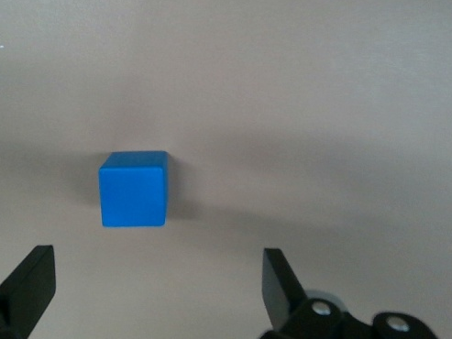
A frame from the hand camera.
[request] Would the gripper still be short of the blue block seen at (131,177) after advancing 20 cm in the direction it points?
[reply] No.
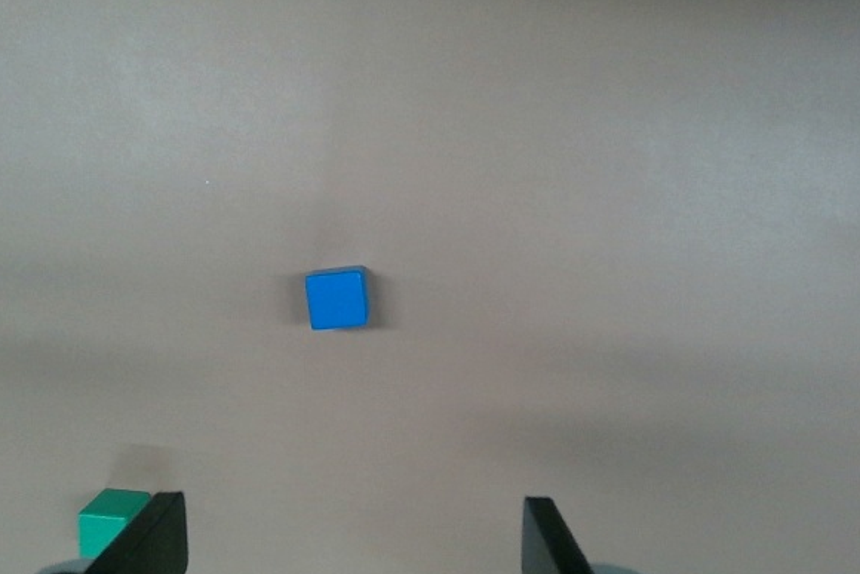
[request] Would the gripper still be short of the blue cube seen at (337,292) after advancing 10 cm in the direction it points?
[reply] Yes.
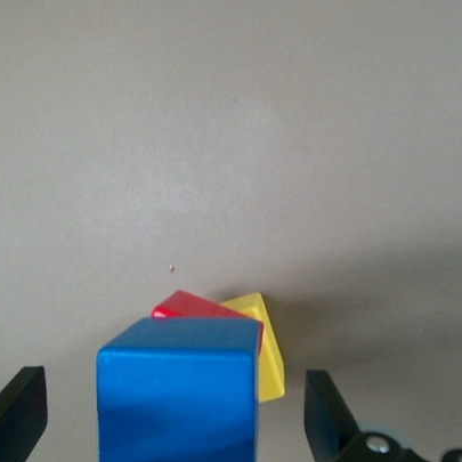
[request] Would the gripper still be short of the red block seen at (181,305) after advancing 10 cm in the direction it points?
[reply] No.
